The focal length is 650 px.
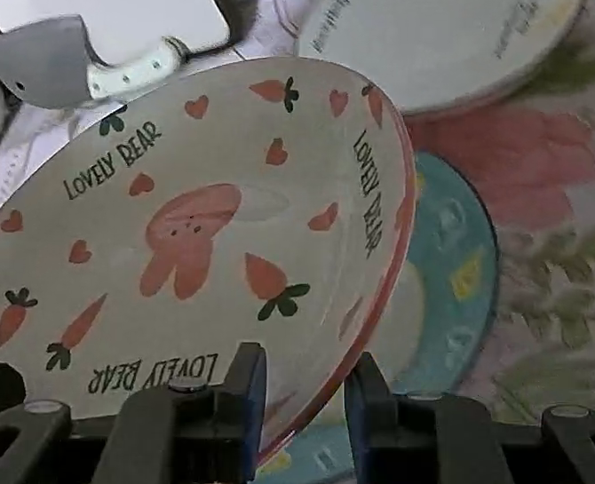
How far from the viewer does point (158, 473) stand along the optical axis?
0.074 meters

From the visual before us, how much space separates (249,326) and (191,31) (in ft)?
1.418

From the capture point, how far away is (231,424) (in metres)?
0.098

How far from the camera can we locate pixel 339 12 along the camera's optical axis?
1.560 feet

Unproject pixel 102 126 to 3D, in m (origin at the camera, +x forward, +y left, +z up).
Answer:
(0.260, 0.080, 0.047)

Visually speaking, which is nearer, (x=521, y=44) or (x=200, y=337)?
(x=200, y=337)

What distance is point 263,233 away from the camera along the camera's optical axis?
207 millimetres

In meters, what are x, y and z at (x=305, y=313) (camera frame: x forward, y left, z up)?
(0.174, -0.002, -0.019)

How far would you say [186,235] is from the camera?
0.737 feet

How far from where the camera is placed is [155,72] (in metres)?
0.571

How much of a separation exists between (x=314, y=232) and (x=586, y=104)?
23.8 centimetres

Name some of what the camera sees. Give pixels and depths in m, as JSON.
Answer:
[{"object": "blue plate", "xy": [450, 276], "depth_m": 0.309}]

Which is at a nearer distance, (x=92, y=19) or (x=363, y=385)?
(x=363, y=385)

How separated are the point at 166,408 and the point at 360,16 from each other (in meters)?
0.431

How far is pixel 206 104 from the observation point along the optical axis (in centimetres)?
24.4

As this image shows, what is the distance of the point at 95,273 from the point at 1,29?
1.699 ft

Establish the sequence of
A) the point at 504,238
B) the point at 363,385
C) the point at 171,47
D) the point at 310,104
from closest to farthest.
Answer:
the point at 363,385, the point at 310,104, the point at 504,238, the point at 171,47

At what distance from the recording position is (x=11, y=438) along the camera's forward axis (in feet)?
0.276
